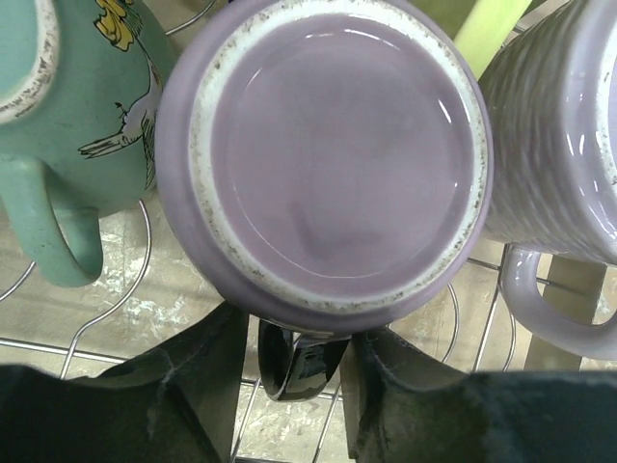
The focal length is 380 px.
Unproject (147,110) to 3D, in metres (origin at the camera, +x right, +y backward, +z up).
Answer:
(-0.051, -0.115, 0.038)

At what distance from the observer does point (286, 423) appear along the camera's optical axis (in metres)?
0.221

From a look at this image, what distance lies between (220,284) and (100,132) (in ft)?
0.203

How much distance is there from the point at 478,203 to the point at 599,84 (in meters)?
0.051

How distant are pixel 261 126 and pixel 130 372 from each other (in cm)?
5.5

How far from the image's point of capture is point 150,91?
0.115 meters

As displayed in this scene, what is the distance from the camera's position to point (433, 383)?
4.0cm

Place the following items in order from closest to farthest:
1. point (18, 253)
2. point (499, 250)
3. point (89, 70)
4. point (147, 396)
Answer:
point (147, 396), point (89, 70), point (18, 253), point (499, 250)

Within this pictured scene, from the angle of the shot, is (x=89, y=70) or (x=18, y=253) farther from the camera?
(x=18, y=253)

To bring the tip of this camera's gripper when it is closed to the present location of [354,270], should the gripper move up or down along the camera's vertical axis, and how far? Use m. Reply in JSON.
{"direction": "up", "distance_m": 0.017}

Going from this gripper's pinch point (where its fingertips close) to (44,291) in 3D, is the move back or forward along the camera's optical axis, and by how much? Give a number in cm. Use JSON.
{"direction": "forward", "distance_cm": 3.4}

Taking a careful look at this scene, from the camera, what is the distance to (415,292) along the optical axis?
8.7 centimetres

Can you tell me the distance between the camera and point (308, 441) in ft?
0.738

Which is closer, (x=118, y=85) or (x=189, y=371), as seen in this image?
(x=189, y=371)

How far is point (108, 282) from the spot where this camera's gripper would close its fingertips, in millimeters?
105

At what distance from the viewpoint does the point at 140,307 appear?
0.194 m

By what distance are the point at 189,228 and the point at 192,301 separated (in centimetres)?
13.7

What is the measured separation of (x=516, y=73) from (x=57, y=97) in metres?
0.134

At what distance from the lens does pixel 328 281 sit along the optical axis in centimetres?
8.3

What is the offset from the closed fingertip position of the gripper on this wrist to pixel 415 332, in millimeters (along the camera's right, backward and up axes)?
(74, -93, -38)

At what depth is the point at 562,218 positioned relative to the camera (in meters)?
0.117

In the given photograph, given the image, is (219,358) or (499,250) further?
(499,250)

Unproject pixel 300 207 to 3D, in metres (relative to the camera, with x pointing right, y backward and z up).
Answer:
(-0.003, -0.081, 0.006)

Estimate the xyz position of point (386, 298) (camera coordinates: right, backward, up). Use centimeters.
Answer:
(1.6, -8.5, -1.4)

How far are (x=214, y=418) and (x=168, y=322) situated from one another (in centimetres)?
12.2

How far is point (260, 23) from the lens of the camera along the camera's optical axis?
0.242 feet

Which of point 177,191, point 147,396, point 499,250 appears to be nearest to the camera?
point 147,396
